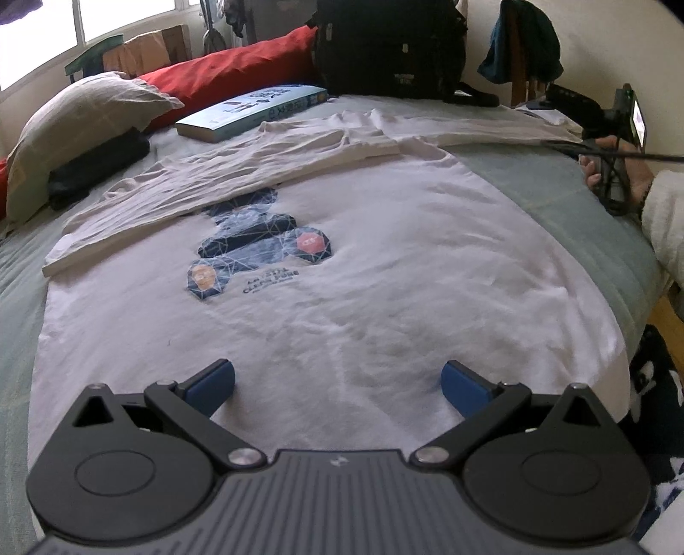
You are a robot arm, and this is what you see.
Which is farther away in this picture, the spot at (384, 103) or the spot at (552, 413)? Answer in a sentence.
When the spot at (384, 103) and the spot at (552, 413) are compared by camera distance, the farther is the spot at (384, 103).
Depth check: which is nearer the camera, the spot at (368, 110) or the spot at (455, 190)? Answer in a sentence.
Of the two, the spot at (368, 110) and the spot at (455, 190), the one nearest the camera is the spot at (455, 190).
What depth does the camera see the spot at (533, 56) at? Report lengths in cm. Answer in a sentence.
The distance from the camera to the spot at (533, 56) is 81.8cm.
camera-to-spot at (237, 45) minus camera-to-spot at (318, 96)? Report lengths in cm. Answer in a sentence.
The spot at (237, 45) is farther from the camera than the spot at (318, 96) by 88.8cm.
